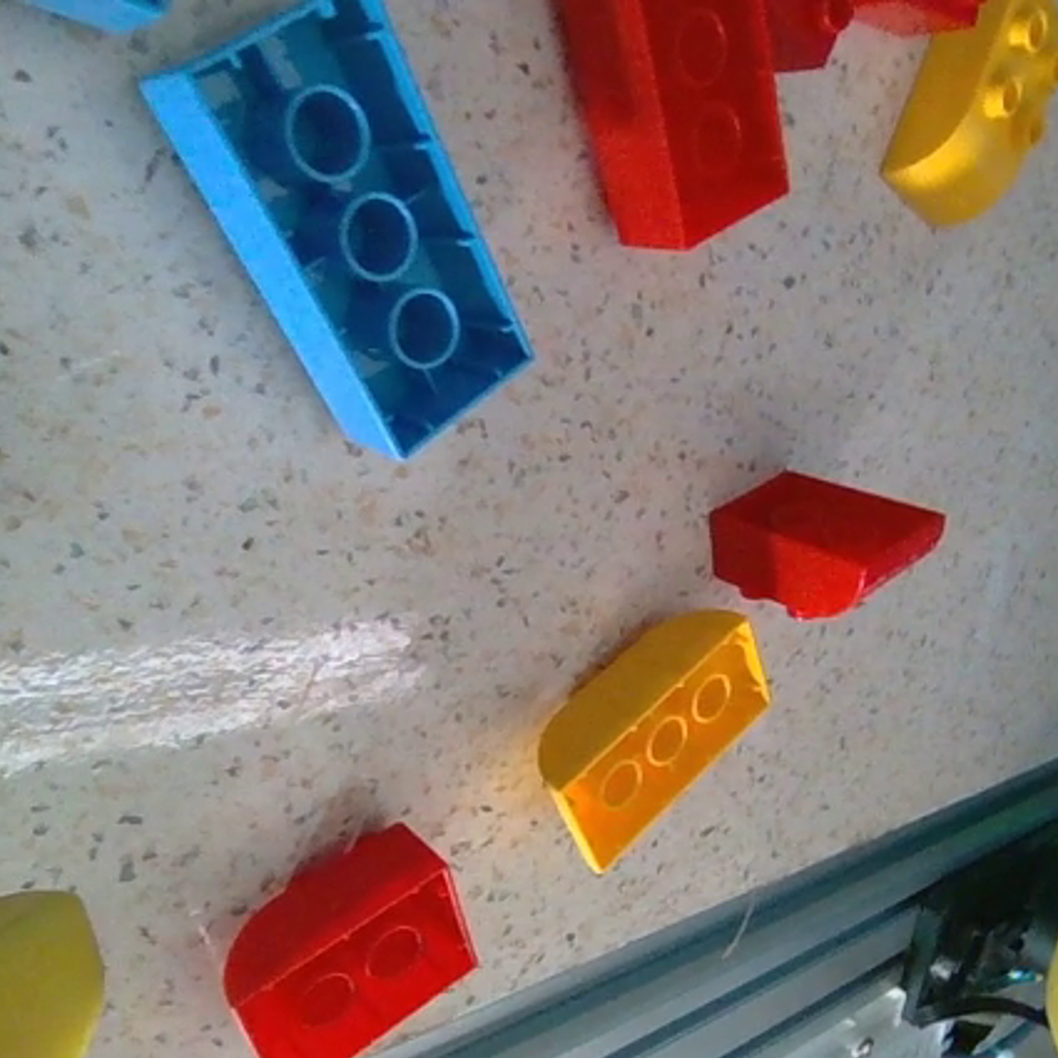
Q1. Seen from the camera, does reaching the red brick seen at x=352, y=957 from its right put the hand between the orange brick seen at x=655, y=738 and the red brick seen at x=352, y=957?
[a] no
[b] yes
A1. b

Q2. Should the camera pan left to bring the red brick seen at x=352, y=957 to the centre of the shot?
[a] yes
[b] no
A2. a

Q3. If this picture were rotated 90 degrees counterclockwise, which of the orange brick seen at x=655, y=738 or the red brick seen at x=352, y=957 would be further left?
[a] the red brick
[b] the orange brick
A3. b

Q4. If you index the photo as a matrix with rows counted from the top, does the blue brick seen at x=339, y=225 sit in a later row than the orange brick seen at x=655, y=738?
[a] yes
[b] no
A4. b

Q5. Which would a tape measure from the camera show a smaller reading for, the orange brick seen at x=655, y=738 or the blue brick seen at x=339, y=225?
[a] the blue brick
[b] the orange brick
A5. a

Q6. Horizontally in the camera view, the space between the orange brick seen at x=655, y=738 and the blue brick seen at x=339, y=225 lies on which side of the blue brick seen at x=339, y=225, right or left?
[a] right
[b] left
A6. a

